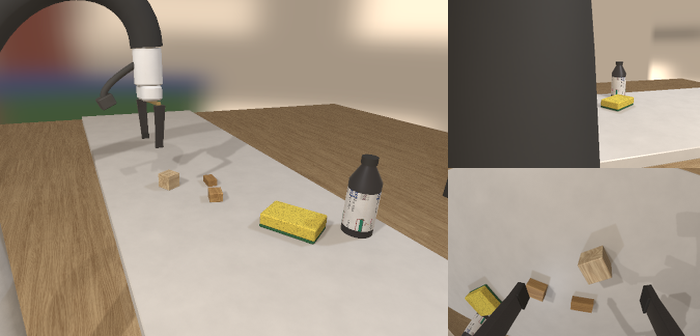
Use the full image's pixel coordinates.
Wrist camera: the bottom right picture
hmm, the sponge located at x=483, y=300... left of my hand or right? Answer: Left.
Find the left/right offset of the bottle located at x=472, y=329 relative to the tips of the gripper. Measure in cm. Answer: Left: 34.2 centimeters.
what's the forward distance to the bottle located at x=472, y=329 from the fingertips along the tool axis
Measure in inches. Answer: 2.5 inches.
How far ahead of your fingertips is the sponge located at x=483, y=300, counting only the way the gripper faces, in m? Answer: 0.102 meters.
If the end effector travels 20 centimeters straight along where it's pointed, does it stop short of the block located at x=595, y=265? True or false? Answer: False.
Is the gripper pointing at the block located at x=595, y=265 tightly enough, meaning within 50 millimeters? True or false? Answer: True.
